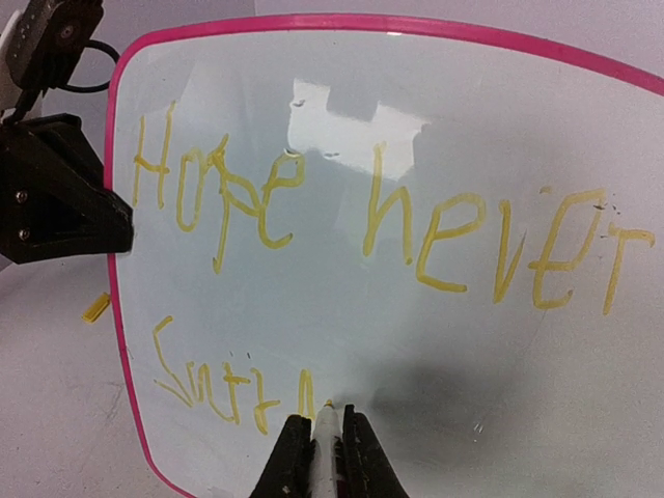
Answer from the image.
Input: Find the depth of the point at (195, 464). Measure in inches.
Output: 7.4 in
Input: What's the camera depth reading for the point at (304, 477)? Measure in inches.
Output: 2.8 in
Input: Estimate the camera's range to the point at (157, 97). Measure in inches.
Output: 5.2 in
Input: From this vantage point, how far off is the point at (155, 178)? Measure in inches.
Output: 5.6 in
Input: Length of the straight line joining the point at (304, 477) and the point at (195, 464)? Measure in inches.
Output: 6.4 in
Input: What depth would a depth sensor at the camera report for the point at (566, 452)? Measure in inches.
Output: 4.5 in
Input: Depth of the point at (328, 87) from the viewer? Measure in inches.
Output: 4.4 in
